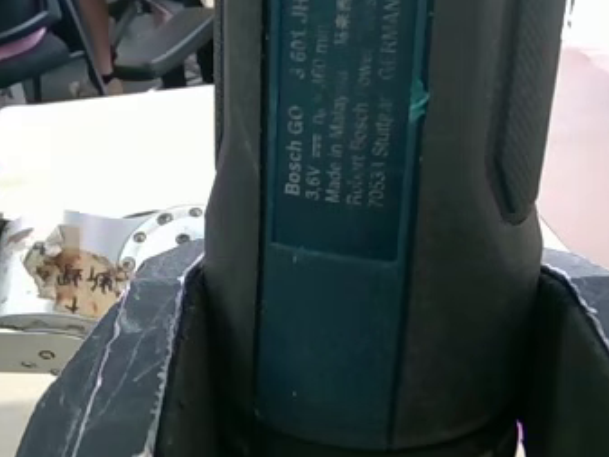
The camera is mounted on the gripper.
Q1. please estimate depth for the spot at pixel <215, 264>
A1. around 76 millimetres

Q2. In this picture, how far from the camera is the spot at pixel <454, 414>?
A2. around 75 millimetres

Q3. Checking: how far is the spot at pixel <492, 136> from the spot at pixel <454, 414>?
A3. around 30 millimetres

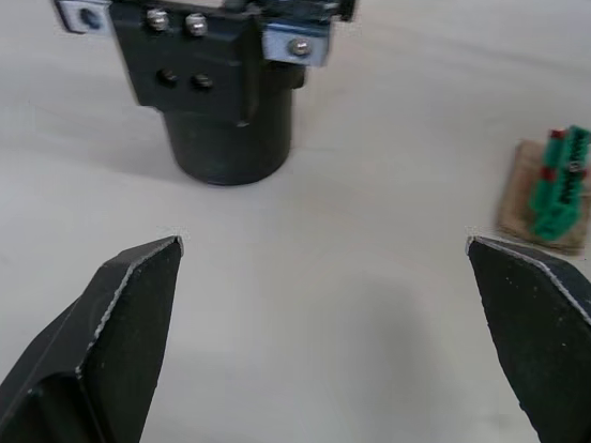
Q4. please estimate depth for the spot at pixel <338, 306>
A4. around 122 millimetres

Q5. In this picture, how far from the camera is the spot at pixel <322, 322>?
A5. around 119 millimetres

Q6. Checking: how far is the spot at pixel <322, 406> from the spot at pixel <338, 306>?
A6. around 28 millimetres

